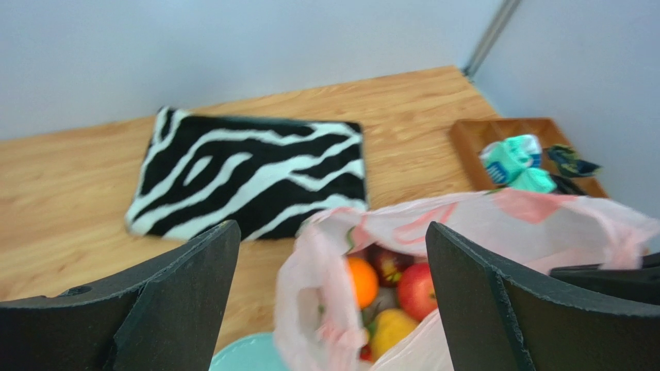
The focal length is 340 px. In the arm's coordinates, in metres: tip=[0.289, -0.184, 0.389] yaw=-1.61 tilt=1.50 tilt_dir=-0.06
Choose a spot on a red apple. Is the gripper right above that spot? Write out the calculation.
Red apple: at (415, 291)
Going straight down, the gripper lands at: (297, 333)
Offset right in the picture ≈ 0.149 m
Offset up in the picture ≈ 0.070 m
Picture right, in the arm's axes = (cos(yaw), sin(yaw)) = (cos(-1.61), sin(-1.61)) = (-0.039, -0.999)
Picture up, in the arm's axes = (-sin(yaw), cos(yaw)) = (0.999, -0.039)
Move = offset right · picture right + offset up · picture up = 0.149 · (-0.039, -0.999) + 0.070 · (0.999, -0.039) = (0.064, -0.152) m
New position = tip + move = (0.289, -0.184) + (0.064, -0.152) = (0.353, -0.336) m
Distance to move = √(0.064² + (-0.152)²) = 0.165 m
Lined up (within 0.02 m)? 0.165 ≥ 0.02, so no
